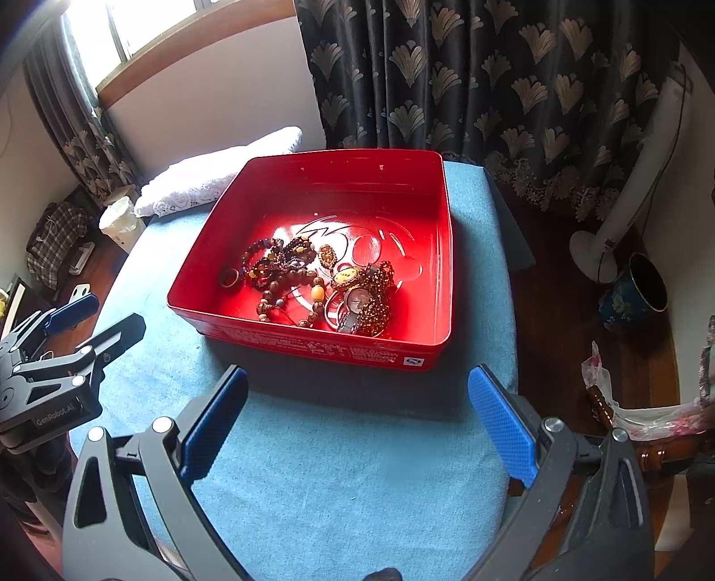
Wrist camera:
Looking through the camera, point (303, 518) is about 6.6 in away.
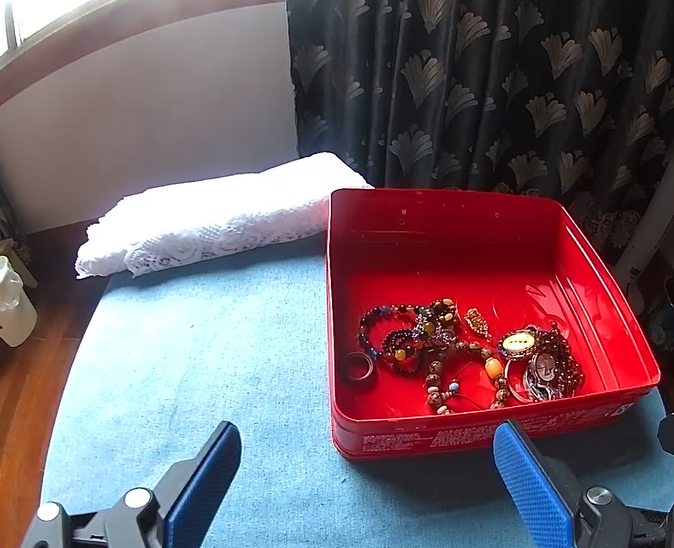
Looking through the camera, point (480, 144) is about 33.7 in away.
